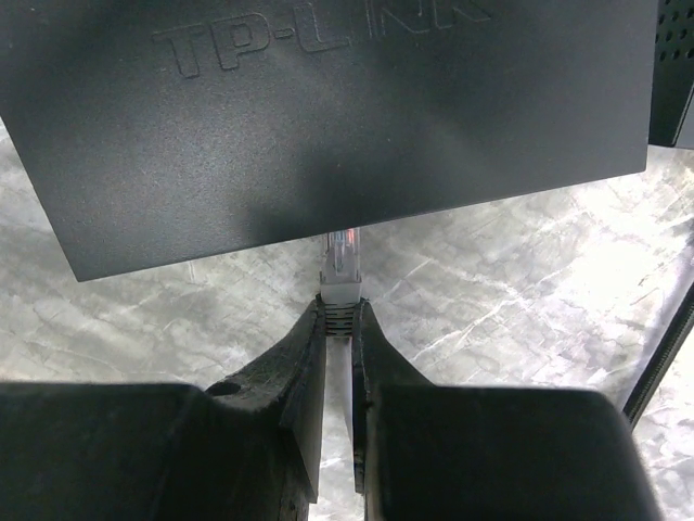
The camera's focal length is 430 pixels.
Is the camera closer to the black tp-link switch seen at x=326, y=109 than to the plug seen at x=338, y=255?
Yes.
Tell me the distance from the viewpoint to the spot at x=403, y=262. In inches, please.
5.8
Is the spot at x=624, y=377 further back in the scene than the spot at x=388, y=216?
Yes.
